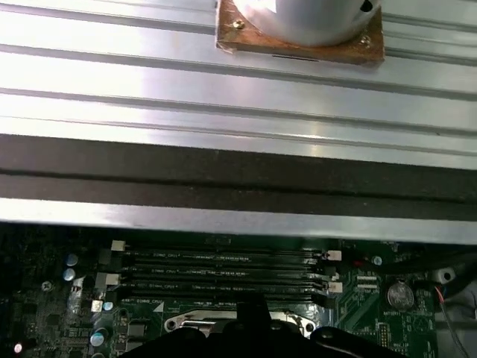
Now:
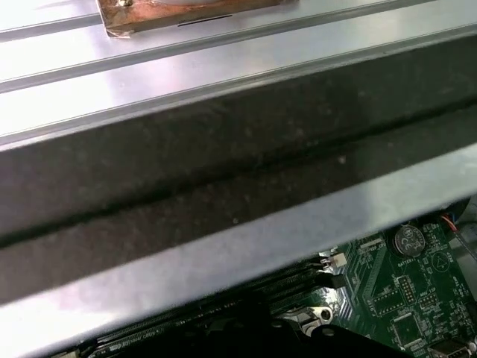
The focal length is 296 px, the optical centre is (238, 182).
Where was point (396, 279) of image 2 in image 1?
[378, 323]
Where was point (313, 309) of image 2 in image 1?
[301, 318]
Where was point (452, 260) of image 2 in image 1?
[431, 328]
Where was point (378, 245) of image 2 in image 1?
[372, 290]
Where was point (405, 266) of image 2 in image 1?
[389, 316]
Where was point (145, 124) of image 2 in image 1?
[289, 158]
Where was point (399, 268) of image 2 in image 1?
[383, 315]
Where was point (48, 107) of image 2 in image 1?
[151, 86]
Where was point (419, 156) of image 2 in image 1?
[402, 214]
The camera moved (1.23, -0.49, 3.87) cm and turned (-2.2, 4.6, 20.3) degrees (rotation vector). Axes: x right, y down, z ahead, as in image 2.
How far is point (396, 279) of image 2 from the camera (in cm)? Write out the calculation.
In image 1: (378, 323)
Lens distortion: small
Corrected for the turn = (378, 323) rotated by (2.2, -4.6, -20.3) degrees = (384, 255)
Parallax in y = 255 - 279 = -24 px
Pixels from centre = 255 - 182 = 73 px
Depth = (focal length · move down - pixels from centre · move ahead) / parallax = (296 · (-0.49) - 73 · 3.87) / (-24) = (-145.04 - 282.51) / (-24) = -427.55 / (-24) = 17.8 cm
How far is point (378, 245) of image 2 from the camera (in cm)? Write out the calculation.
In image 1: (372, 290)
Lens distortion: small
Corrected for the turn = (372, 290) rotated by (2.2, -4.6, -20.3) degrees = (369, 227)
Parallax in y = 227 - 245 = -18 px
Pixels from centre = 227 - 182 = 45 px
Depth = (focal length · move down - pixels from centre · move ahead) / parallax = (296 · (-0.49) - 45 · 3.87) / (-18) = (-145.04 - 174.15) / (-18) = -319.19 / (-18) = 17.7 cm
